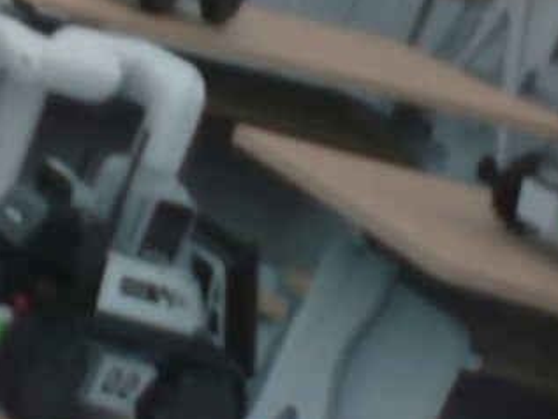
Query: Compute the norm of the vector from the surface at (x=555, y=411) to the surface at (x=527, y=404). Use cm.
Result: 0.4 cm.
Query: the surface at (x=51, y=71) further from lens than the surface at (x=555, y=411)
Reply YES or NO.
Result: YES.
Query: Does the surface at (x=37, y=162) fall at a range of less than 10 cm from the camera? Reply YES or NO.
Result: NO.
